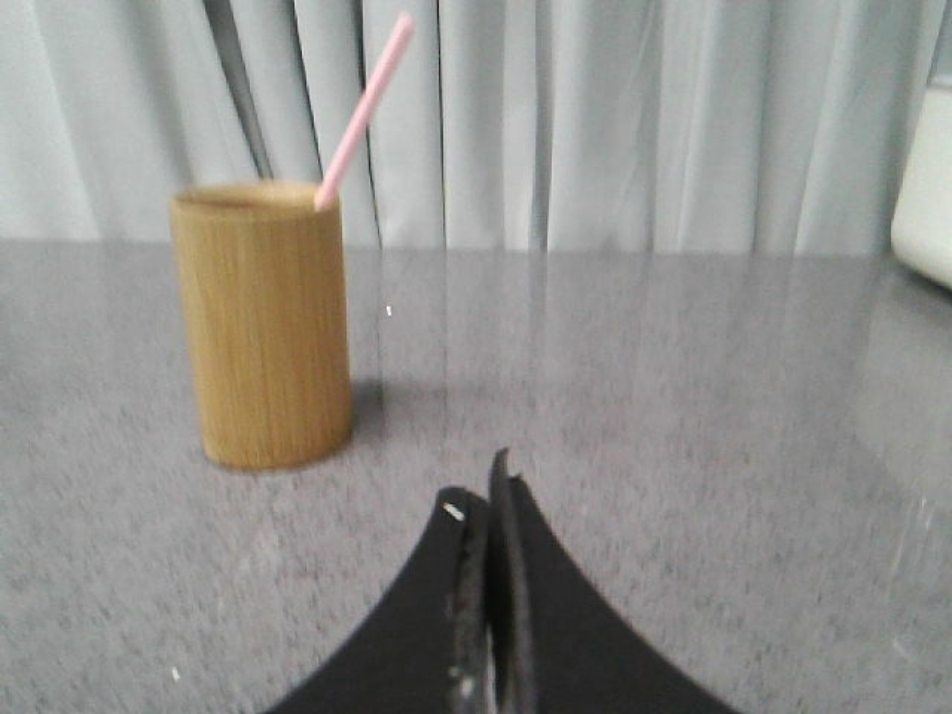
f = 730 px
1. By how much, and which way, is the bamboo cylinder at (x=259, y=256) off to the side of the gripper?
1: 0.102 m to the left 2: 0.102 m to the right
1
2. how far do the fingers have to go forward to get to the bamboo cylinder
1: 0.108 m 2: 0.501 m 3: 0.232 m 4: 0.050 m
3
